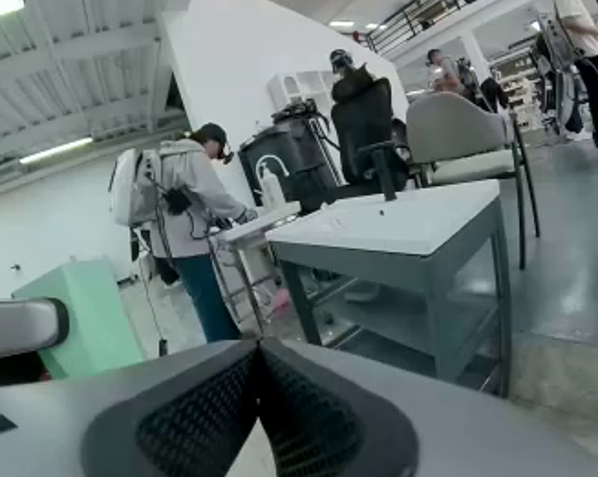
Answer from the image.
> Give an estimate of the distance between pixel [44, 295] and pixel [368, 19]. Answer in cm. Just the number.
822
> Tell me the distance from the viewpoint to pixel [44, 295]. Answer in cm. Just the number.
11
> is pixel [315, 190] behind pixel [509, 293] depth-wise
yep
> Which one is closer up, pixel [368, 19] or pixel [42, 231]?
pixel [42, 231]
> Distance of pixel [207, 238] from camera < 60 centimeters?
nope
